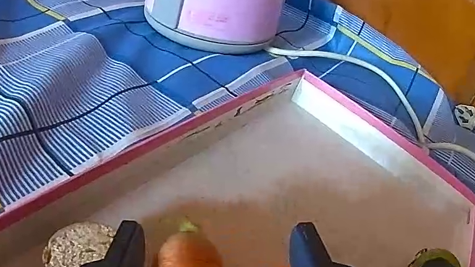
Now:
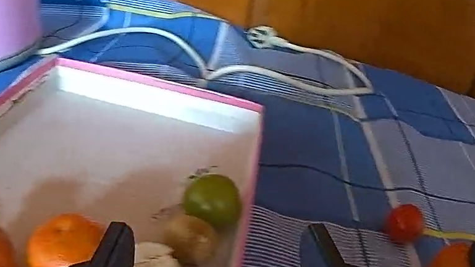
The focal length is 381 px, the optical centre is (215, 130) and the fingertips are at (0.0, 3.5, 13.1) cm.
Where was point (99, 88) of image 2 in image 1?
[336, 119]
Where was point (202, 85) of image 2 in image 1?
[428, 154]
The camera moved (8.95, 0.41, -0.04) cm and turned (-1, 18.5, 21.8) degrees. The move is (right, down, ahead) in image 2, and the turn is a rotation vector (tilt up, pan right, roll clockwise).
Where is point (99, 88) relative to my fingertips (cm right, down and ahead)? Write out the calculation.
In image 1: (336, 119)
Lens distortion: too large to triangulate
Estimated depth ≈ 31.8 cm
Right of the camera ≈ -10.1 cm
Down from the camera ≈ -3.6 cm
Offset = (right, down, depth) − fingertips = (-10.1, -3.6, 31.8) − (0.0, 3.5, 13.1) = (-10.1, -7.1, 18.7) cm
Between the fingers? no
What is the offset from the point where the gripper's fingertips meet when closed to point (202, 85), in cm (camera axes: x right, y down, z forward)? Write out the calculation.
In image 1: (428, 154)
Lens distortion: too large to triangulate
Estimated depth ≈ 35.1 cm
Right of the camera = (x − centre x) × depth / focal length = (202 − 215) × 35.1 / 381 = -1.2 cm
Down from the camera = (y − centre y) × depth / focal length = (85 − 130) × 35.1 / 381 = -4.1 cm
Offset = (right, down, depth) − fingertips = (-1.2, -4.1, 35.1) − (0.0, 3.5, 13.1) = (-1.2, -7.6, 22.0) cm
Between the fingers? no
